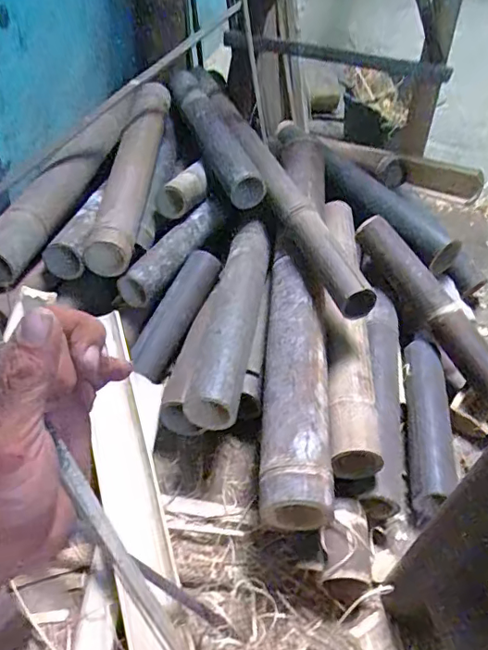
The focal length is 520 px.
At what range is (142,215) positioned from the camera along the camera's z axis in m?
0.854

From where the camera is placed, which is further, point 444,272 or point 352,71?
point 352,71

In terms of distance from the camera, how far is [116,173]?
88.2 cm

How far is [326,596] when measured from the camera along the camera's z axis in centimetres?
60.3

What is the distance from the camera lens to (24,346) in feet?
0.776

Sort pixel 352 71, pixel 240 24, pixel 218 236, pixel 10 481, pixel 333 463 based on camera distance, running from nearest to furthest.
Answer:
pixel 10 481, pixel 333 463, pixel 218 236, pixel 240 24, pixel 352 71

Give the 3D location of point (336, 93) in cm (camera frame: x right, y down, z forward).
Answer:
(24.1, -60.4, 139.4)

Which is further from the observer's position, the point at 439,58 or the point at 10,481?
the point at 439,58

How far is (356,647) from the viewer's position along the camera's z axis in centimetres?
57.3

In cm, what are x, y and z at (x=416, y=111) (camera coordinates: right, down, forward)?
(36.4, -45.1, 113.4)

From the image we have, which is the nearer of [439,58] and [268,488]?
[268,488]

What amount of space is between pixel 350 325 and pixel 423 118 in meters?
0.659

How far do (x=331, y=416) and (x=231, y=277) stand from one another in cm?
29.5

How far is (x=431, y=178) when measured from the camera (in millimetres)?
1057

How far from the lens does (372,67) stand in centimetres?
125.5

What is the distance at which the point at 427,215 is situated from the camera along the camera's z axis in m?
1.119

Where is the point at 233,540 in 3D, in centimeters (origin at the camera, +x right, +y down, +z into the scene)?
(-1.3, 27.1, 64.5)

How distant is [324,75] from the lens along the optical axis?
1324 millimetres

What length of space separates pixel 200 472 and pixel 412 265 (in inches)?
18.87

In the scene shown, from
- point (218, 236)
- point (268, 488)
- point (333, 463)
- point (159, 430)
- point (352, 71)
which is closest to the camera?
point (268, 488)

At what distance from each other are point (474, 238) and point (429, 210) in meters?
0.126

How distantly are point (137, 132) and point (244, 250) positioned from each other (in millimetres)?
356

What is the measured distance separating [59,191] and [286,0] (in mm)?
608
